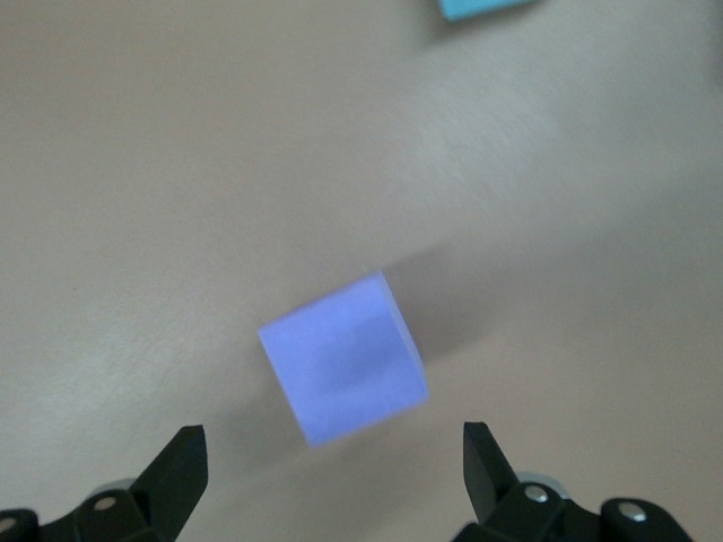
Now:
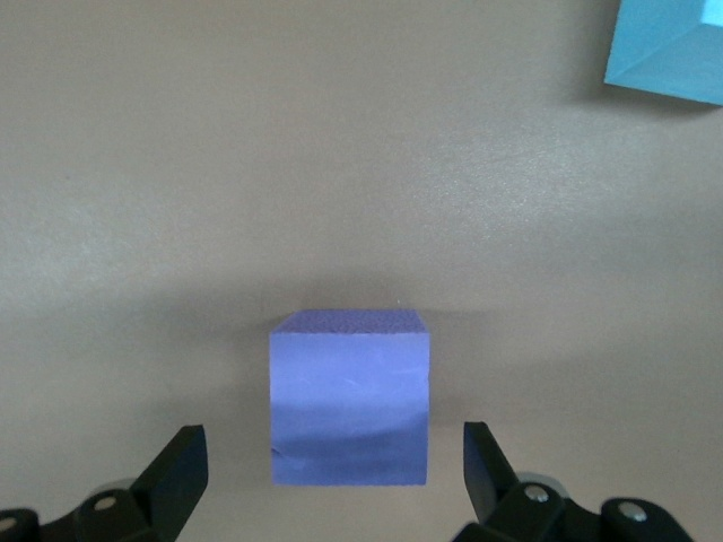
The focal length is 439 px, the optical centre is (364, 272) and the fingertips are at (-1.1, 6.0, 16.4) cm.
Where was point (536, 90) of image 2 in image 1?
[394, 52]
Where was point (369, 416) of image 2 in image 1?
[360, 360]
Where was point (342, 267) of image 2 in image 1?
[308, 261]
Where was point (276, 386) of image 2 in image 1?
[278, 369]
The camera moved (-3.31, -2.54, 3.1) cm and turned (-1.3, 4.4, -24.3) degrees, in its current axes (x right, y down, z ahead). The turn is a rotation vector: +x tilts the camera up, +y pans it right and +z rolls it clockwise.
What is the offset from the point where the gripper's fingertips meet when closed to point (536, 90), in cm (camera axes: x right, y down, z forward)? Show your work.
In image 1: (394, 52)
Lens distortion: small
Corrected for the turn = (394, 52) rotated by (1.3, -4.4, 24.3) degrees = (451, 67)
Parallax in x = 451 − 536 = -85 px
Pixels from centre = 451 − 364 = 87 px
Depth = (focal length × move right − pixels from centre × move ahead) ÷ parallax = (439 × (-3.31) − 87 × 3.1) ÷ (-85) = (-1453.09 − 269.7) ÷ (-85) = -1722.79 ÷ (-85) = 20.3 cm
Right of the camera ≈ 8.0 cm
Down from the camera ≈ -8.5 cm
From the fingertips = (right, down, depth) − fingertips = (8.0, -8.5, 20.3) − (-1.1, 6.0, 16.4) = (9.1, -14.5, 3.9) cm
Between the fingers? no
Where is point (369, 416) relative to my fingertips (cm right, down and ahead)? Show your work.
In image 1: (360, 360)
Lens distortion: small
Corrected for the turn = (360, 360) rotated by (1.3, -4.4, 24.3) degrees = (293, 334)
Parallax in y = 334 − 416 = -82 px
Pixels from centre = 334 − 272 = 62 px
Depth = (focal length × move down − pixels from centre × move ahead) ÷ parallax = (439 × (-2.54) − 62 × 3.1) ÷ (-82) = (-1115.06 − 192.2) ÷ (-82) = -1307.26 ÷ (-82) = 15.9 cm
Right of the camera = (x − centre x) × depth ÷ focal length = (369 − 364) × 15.9 ÷ 439 = 0.2 cm
Down from the camera = (y − centre y) × depth ÷ focal length = (416 − 272) × 15.9 ÷ 439 = 5.2 cm
From the fingertips = (right, down, depth) − fingertips = (0.2, 5.2, 15.9) − (-1.1, 6.0, 16.4) = (1.3, -0.8, -0.5) cm
Between the fingers? yes
